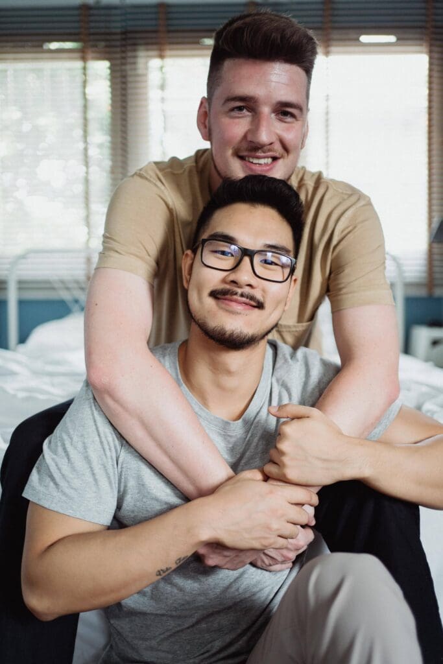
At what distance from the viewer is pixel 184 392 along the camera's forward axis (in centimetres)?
123

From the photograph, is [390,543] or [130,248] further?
[130,248]

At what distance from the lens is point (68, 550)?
96cm

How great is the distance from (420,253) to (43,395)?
2748mm

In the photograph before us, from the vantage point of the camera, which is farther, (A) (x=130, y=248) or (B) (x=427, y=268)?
(B) (x=427, y=268)

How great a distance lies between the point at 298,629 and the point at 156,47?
12.7 ft

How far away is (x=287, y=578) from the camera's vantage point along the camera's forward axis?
118 centimetres

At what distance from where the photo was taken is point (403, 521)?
106 cm

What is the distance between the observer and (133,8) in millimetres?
4047

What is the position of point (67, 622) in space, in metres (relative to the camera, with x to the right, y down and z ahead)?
(-0.26, 0.49, 1.08)

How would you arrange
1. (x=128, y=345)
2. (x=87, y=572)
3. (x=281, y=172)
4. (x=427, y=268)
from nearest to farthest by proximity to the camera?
1. (x=87, y=572)
2. (x=128, y=345)
3. (x=281, y=172)
4. (x=427, y=268)

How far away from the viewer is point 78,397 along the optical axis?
1.17 m

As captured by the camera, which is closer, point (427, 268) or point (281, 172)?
point (281, 172)

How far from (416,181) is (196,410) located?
3277mm

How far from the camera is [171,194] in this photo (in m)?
1.50

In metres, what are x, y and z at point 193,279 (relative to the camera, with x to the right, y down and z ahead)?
(-0.05, -0.10, 1.24)

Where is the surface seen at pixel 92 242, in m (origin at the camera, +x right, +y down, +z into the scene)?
(-0.82, -0.57, 4.08)

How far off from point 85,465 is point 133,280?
404 millimetres

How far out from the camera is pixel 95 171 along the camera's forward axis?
4.09 metres

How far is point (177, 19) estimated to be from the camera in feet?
13.2

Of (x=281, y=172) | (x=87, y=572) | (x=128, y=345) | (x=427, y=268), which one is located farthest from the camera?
(x=427, y=268)

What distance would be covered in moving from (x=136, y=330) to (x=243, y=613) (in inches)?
21.2

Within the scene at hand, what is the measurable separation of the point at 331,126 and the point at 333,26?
606 mm
